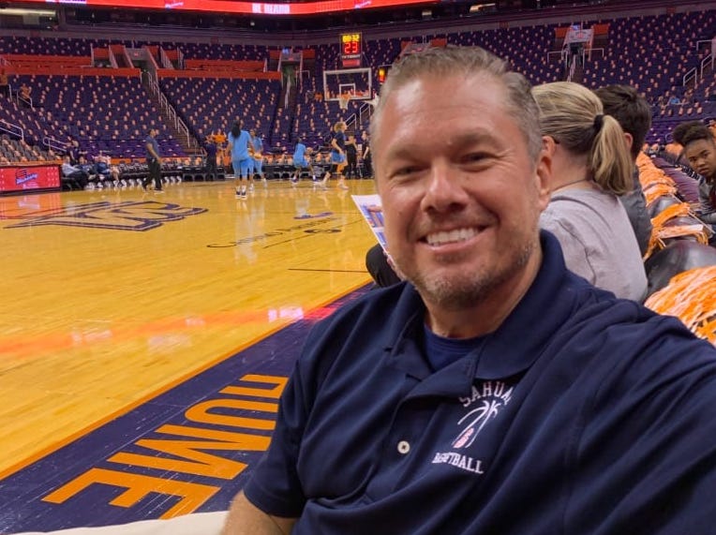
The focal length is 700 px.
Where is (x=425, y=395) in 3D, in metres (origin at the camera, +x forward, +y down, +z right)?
(0.94, 0.17, 0.09)

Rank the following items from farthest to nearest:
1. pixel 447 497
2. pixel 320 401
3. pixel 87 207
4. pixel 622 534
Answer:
pixel 87 207 → pixel 320 401 → pixel 447 497 → pixel 622 534

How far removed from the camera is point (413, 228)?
1016mm

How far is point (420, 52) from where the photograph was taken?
108 cm

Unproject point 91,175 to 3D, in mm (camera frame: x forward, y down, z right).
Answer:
(17516, -2291, -6652)

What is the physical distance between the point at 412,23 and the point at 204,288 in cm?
2429

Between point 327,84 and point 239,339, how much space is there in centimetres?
2325

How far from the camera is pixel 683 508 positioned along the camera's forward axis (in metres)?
0.68

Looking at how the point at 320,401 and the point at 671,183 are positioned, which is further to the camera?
the point at 671,183

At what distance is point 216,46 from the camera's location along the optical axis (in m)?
27.2

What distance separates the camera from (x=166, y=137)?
22.3m

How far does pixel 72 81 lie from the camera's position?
74.6 feet

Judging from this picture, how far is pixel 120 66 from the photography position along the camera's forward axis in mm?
25406

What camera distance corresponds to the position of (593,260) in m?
1.51

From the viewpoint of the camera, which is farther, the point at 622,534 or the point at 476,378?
the point at 476,378

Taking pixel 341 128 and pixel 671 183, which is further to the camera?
pixel 341 128

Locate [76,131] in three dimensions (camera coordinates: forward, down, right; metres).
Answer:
(20.30, -3.93, -8.14)

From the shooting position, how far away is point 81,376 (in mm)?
3156

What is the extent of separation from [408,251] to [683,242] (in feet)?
3.68

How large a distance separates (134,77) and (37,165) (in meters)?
9.34

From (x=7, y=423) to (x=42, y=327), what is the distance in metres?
1.43

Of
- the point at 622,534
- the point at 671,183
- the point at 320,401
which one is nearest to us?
the point at 622,534

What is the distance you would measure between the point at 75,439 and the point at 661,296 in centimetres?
200
